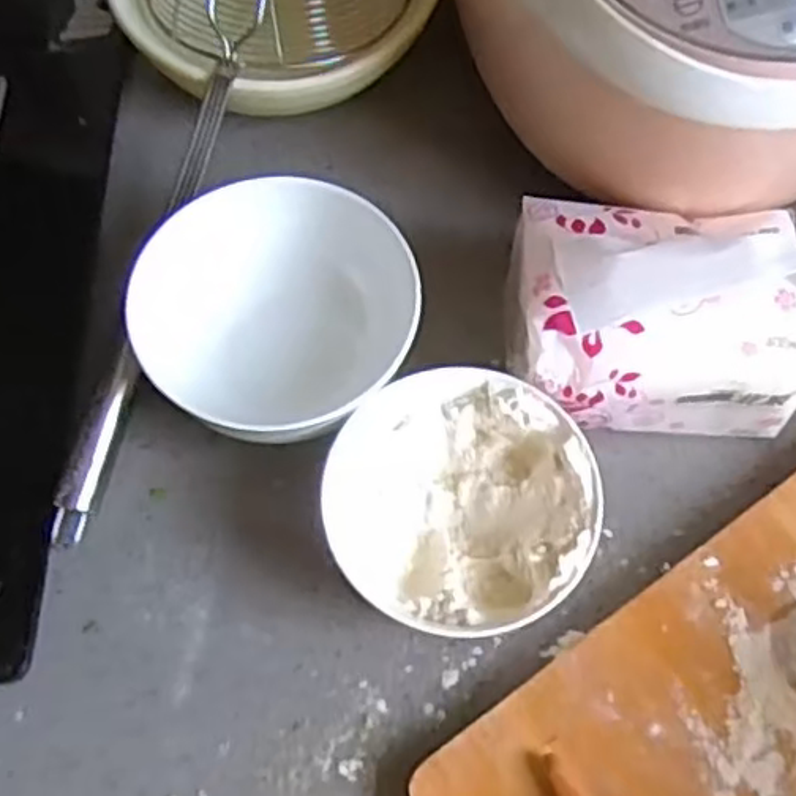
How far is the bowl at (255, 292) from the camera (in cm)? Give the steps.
Endpoints: (124, 303), (423, 303)
Physical span ≈ 14.5 cm
Apparent span = 423 - 124 = 299 px
Focal length ≈ 940 px
Depth = focal length · physical span / apparent span = 940 · 14.5 / 299 = 45.6 cm
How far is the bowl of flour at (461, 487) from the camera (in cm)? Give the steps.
Endpoints: (320, 503), (604, 503)
Physical span ≈ 12.5 cm
Apparent span = 604 - 320 = 284 px
Depth = focal length · physical span / apparent span = 940 · 12.5 / 284 = 41.4 cm
